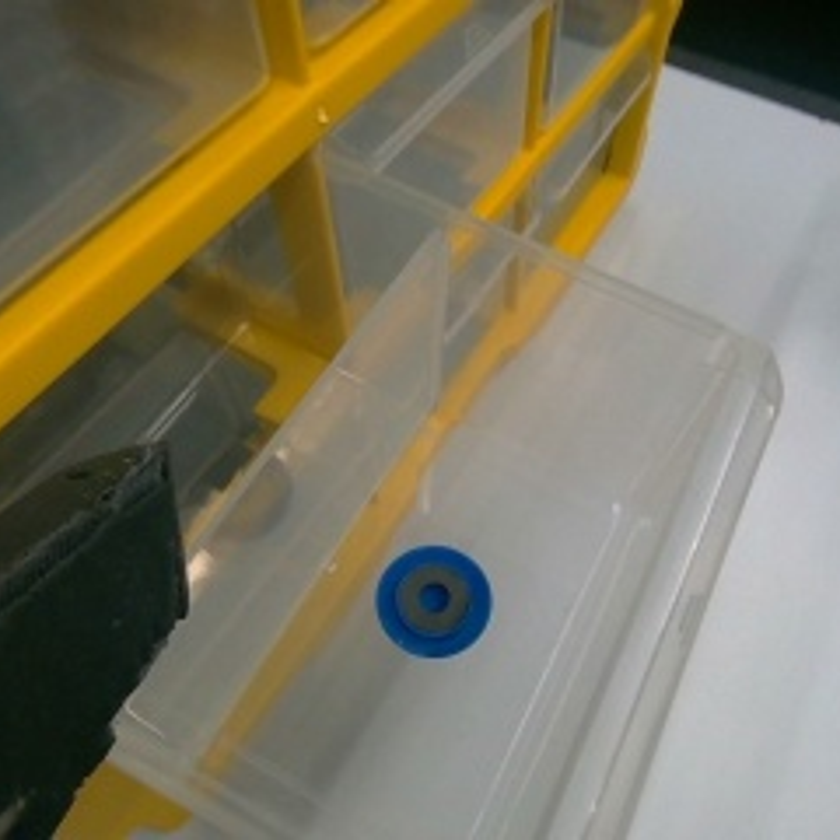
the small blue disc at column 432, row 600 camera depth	0.196 m
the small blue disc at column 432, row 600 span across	0.029 m
